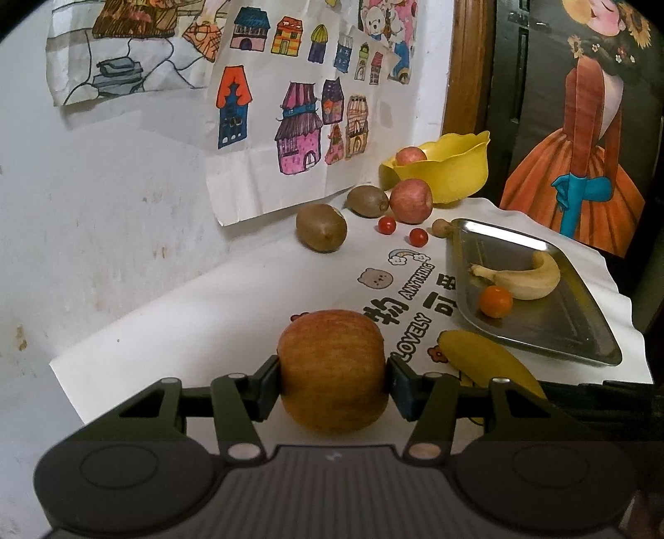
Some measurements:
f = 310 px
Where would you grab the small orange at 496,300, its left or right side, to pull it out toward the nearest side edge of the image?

right

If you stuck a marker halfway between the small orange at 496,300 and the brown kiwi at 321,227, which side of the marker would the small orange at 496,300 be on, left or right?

right

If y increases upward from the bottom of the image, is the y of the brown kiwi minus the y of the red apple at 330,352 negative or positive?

positive

